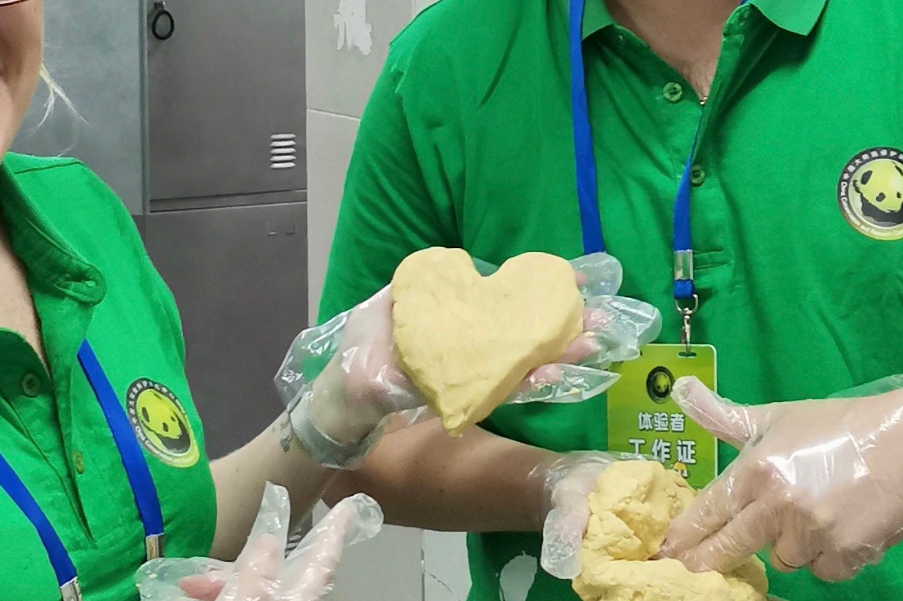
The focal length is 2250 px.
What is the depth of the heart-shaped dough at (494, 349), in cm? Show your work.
Edges: (393, 333), (581, 333)
Physical size ~ 12.1 cm
Apparent size = 581 - 393 = 188 px
Depth = focal length * physical size / apparent size = 2250 * 12.1 / 188 = 144.8 cm
